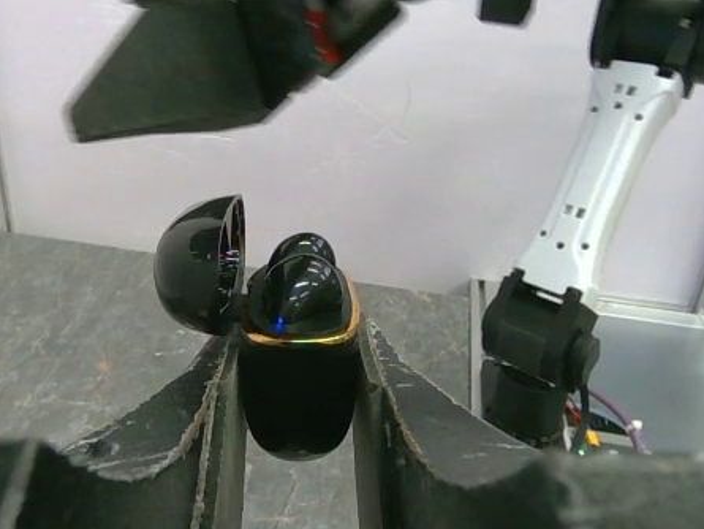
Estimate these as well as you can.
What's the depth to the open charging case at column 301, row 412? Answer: 11.7 centimetres.
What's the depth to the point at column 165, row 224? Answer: 88.9 centimetres.
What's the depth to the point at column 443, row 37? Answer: 73.5 centimetres.
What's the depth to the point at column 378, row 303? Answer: 78.7 centimetres.
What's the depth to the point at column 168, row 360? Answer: 63.9 centimetres.
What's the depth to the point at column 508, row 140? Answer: 77.6 centimetres.
